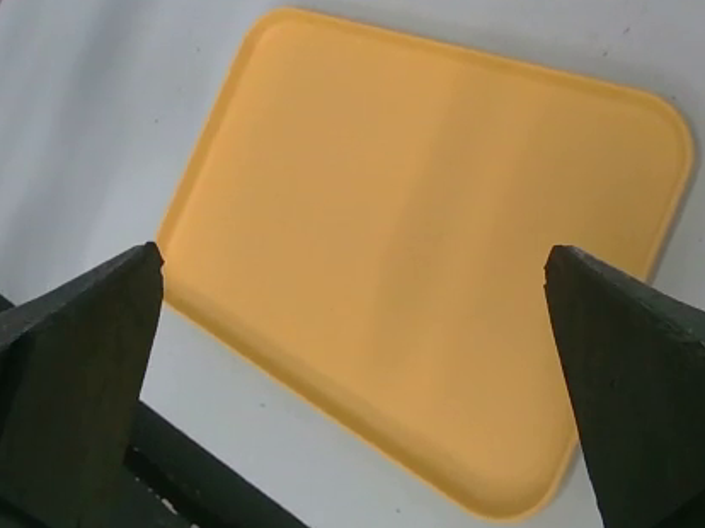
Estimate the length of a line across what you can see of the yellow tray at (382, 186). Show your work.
Physical size: about 22.3 cm
Opposite edges: (333, 416), (489, 55)
Size in the image = sqrt((489 - 333)^2 + (416 - 55)^2) = 393 px
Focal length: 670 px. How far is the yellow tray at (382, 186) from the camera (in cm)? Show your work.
Distance from the camera = focal length * physical size / size in the image = 670 * 22.3 / 393 = 38.0 cm
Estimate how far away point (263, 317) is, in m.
0.419
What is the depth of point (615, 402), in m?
0.110
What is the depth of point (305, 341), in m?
0.398
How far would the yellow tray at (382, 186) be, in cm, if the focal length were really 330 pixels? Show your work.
Distance from the camera = focal length * physical size / size in the image = 330 * 22.3 / 393 = 18.7 cm
